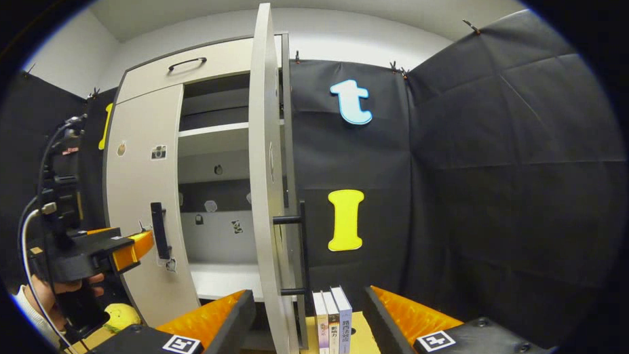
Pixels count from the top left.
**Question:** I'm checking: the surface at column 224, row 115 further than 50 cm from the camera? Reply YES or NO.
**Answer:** NO

